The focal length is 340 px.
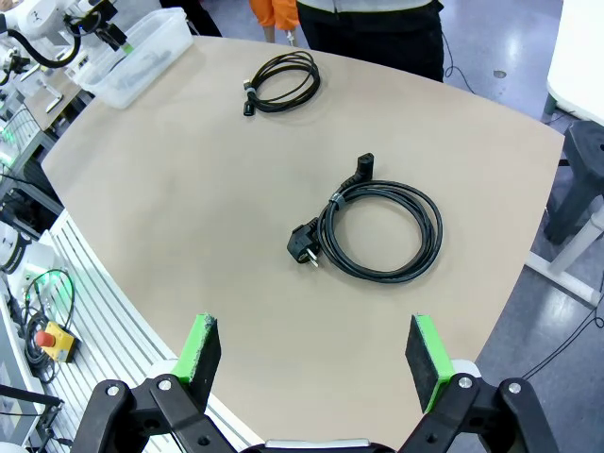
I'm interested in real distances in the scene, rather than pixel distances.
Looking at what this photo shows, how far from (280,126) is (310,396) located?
42.9 cm

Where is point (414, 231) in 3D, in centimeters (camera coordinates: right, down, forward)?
(14.2, -0.2, 42.1)

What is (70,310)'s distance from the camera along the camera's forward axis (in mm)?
727

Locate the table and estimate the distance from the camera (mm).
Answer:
[189, 189], 569 mm

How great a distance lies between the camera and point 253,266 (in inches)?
18.30

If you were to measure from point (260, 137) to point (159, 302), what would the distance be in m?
0.320

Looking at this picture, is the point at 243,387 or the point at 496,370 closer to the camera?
the point at 243,387

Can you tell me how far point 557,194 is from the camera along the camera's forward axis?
118.9cm

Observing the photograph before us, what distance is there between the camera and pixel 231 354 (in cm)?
41.7

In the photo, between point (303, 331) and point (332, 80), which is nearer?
point (303, 331)

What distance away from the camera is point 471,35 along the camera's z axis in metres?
1.818

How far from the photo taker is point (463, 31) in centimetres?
185.4

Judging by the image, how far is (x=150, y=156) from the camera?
2.125ft

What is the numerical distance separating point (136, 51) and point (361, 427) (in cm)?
90.4

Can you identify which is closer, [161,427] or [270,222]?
[161,427]

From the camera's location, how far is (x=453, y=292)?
37.5cm

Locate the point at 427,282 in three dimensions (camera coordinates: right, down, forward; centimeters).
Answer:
(14.8, 6.0, 38.9)

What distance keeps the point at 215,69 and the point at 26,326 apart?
894mm
